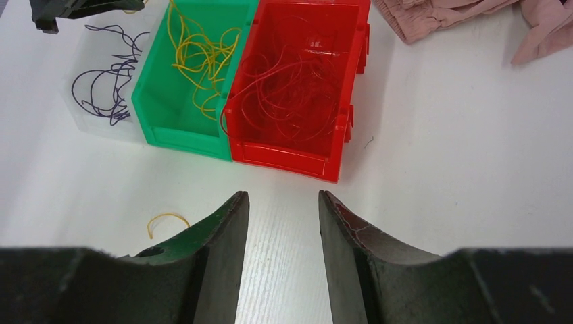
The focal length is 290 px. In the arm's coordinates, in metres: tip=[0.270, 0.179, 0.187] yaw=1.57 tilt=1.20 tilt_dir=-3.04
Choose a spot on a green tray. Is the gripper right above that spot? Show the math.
Green tray: at (228, 13)
Where the gripper would land: (327, 226)
Gap right in the picture ≈ -0.096 m
Gap up in the picture ≈ 0.242 m
Picture right, in the arm's axes = (cos(yaw), sin(yaw)) = (cos(1.57), sin(1.57)) = (0.001, 1.000)
Picture up, in the arm's axes = (-sin(yaw), cos(yaw)) = (-1.000, 0.001)
Move = gap right × picture right + gap up × picture up = -0.096 × (0.001, 1.000) + 0.242 × (-1.000, 0.001) = (-0.242, -0.096) m
Goal = tip + move = (0.270, 0.179) + (-0.242, -0.096) = (0.028, 0.083) m
Distance to move = √((-0.242)² + (-0.096)²) = 0.260 m
Lined up (within 0.02 m)? 0.260 ≥ 0.02, so no
